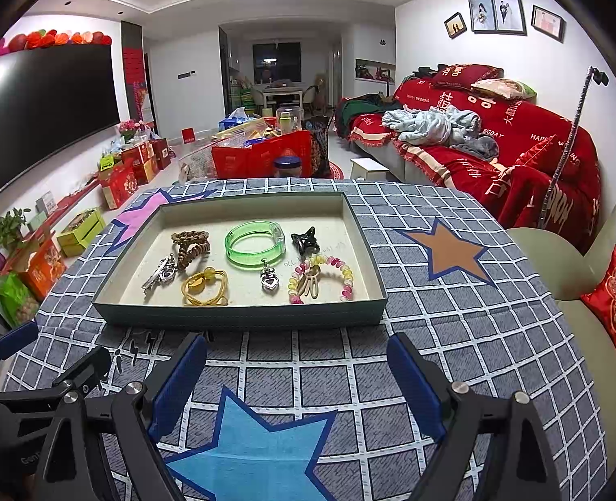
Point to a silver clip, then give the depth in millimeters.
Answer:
(159, 272), 253 millimeters

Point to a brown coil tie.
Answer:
[191, 245]

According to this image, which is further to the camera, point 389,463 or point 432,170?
point 432,170

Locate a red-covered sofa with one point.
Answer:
(504, 147)

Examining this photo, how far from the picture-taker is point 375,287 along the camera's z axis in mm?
225

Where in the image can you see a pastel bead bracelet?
(323, 277)

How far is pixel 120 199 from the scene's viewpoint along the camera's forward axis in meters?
1.75

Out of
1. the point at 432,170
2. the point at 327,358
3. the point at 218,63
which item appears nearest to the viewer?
the point at 327,358

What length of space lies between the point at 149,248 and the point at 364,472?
0.36m

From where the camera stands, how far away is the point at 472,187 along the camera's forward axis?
34.19 inches

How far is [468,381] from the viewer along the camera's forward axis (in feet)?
0.53

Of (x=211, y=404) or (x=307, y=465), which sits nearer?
(x=307, y=465)

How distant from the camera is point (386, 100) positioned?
98.52 inches

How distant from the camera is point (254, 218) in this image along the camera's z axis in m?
0.36

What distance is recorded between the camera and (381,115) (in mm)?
2188

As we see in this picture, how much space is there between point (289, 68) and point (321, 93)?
922 mm

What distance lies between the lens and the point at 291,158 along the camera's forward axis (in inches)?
30.92

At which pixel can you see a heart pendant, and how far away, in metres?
[269, 277], 0.253 metres

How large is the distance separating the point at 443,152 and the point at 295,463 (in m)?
1.44

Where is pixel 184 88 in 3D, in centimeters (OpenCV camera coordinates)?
(-220.7, -305.9, 350.6)

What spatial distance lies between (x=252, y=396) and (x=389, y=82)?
169.11 inches

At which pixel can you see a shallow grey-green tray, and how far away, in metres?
[236,314], 0.192 metres

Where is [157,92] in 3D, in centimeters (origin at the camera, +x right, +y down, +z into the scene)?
(-275.2, -307.3, 337.4)
